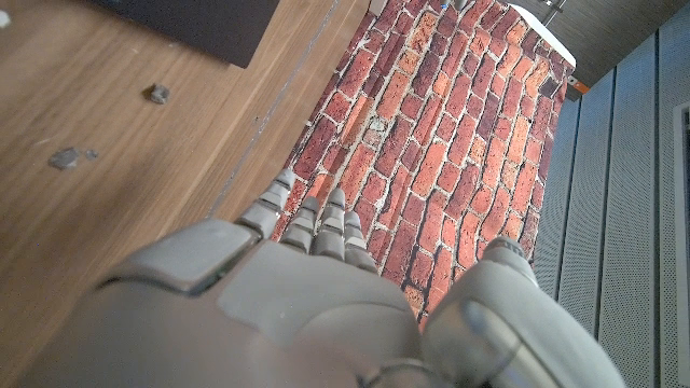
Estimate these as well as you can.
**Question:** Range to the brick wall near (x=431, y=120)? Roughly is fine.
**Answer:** 80 centimeters

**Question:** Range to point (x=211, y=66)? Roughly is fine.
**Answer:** 21 centimeters

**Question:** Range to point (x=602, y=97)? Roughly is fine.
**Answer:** 165 centimeters

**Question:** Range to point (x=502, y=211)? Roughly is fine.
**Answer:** 80 centimeters

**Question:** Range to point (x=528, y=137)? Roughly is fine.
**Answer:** 89 centimeters

